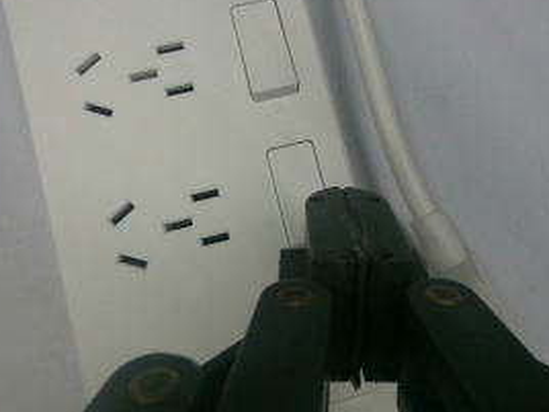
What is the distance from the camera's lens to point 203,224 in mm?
125

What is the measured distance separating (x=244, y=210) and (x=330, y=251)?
0.168 ft

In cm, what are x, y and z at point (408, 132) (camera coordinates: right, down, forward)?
(4.7, -2.6, 15.1)

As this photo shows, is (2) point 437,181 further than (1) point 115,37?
Yes

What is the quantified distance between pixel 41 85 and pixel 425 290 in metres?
0.116

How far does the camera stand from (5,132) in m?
0.150

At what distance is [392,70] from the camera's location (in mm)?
152

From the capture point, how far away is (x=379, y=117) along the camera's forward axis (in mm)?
134

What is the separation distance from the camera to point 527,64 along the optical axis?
0.153 m

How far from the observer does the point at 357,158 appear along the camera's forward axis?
0.489ft

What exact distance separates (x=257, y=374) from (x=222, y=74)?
0.093 meters

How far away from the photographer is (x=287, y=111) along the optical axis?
127 mm

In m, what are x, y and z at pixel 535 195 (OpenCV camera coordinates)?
(0.092, -0.004, 0.150)

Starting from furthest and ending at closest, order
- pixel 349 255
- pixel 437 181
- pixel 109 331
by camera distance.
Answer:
1. pixel 437 181
2. pixel 109 331
3. pixel 349 255

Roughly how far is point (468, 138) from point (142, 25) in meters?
0.111

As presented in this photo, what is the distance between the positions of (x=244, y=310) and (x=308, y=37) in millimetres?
80

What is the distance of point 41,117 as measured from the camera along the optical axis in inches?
5.01

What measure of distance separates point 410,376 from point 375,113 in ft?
0.280

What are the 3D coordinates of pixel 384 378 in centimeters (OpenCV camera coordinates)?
(2.0, 3.0, 7.8)

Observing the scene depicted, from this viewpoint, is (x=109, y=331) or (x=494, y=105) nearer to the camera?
(x=109, y=331)

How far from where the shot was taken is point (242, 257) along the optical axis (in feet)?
0.408

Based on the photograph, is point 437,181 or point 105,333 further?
point 437,181

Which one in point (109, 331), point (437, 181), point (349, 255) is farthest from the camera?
point (437, 181)
